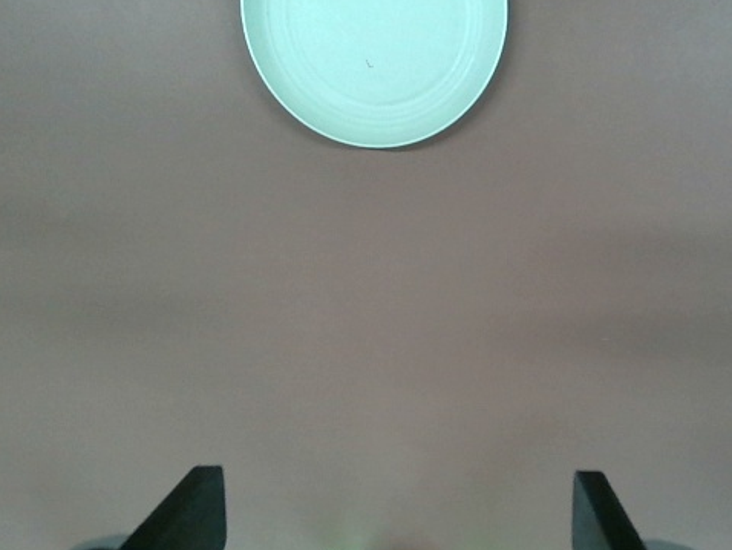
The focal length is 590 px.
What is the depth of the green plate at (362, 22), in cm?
50.9
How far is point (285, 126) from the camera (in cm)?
55.4
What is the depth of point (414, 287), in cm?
60.2
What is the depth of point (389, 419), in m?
0.647
